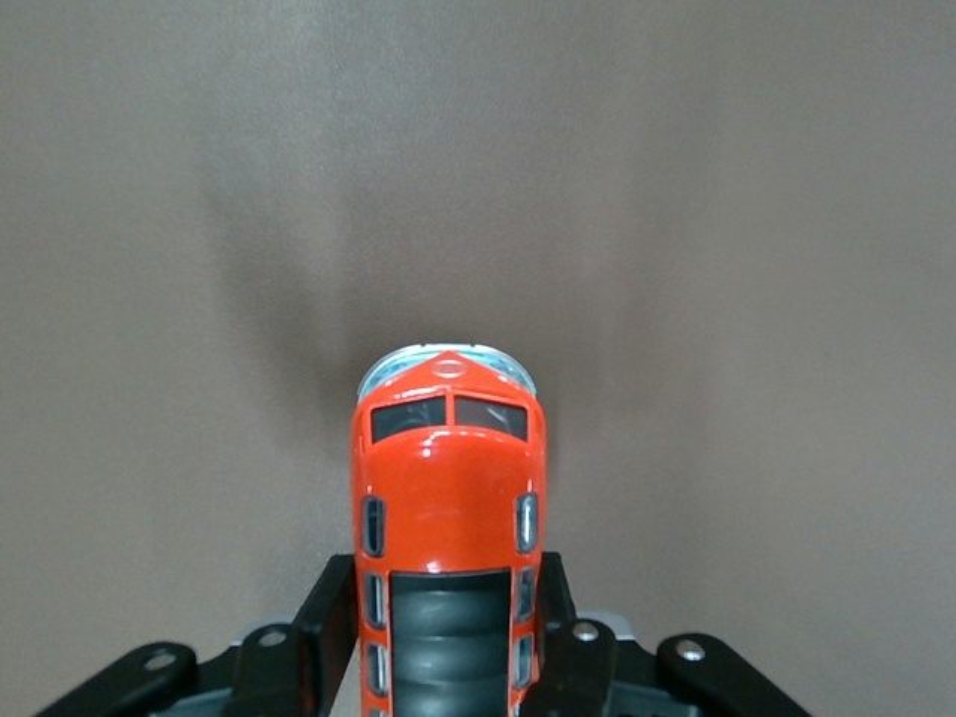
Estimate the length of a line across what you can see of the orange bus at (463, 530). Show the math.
Real size ≈ 4.3 cm
Edge pixels: (354, 530), (542, 530)
Size in the image = 542 - 354 = 188 px
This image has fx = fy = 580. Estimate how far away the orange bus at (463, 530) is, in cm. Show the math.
Depth = focal length · real size / size in the image = 580 · 4.3 / 188 = 13.3 cm
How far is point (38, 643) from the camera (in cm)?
17.0
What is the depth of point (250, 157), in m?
0.149
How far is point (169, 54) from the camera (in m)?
0.143
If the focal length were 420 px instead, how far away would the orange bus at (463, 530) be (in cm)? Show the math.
Depth = focal length · real size / size in the image = 420 · 4.3 / 188 = 9.6 cm
